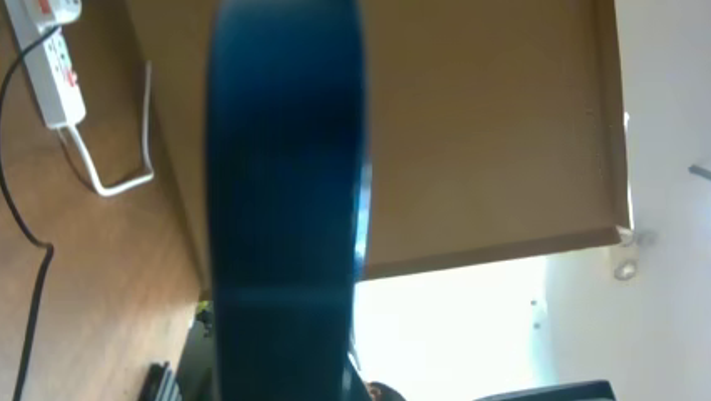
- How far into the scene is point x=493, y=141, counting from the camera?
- approximately 94 cm
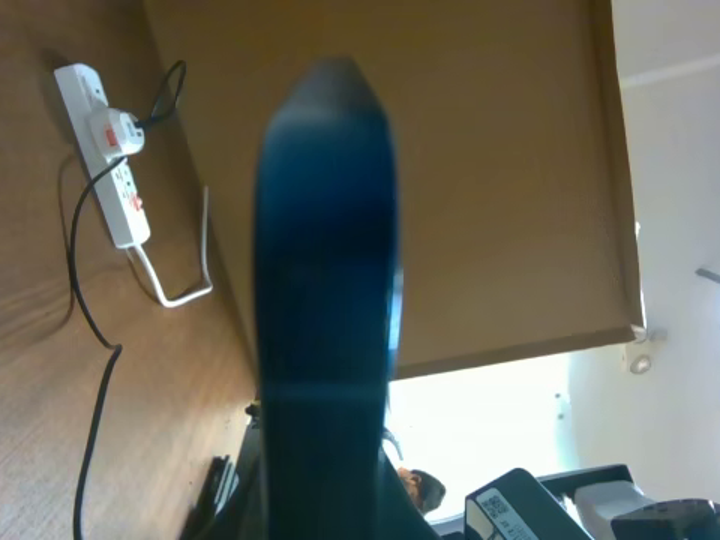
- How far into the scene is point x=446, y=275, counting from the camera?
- approximately 95 cm
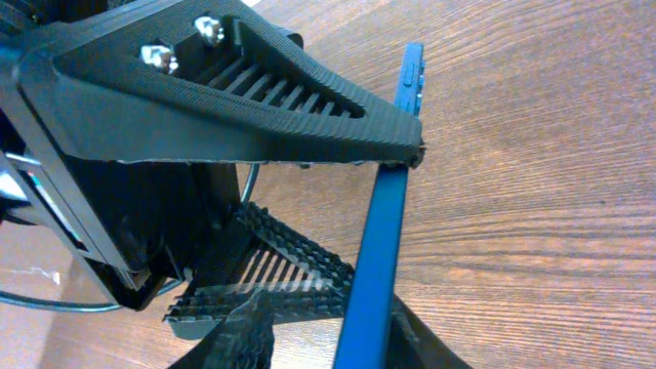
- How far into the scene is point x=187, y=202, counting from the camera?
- approximately 13 cm
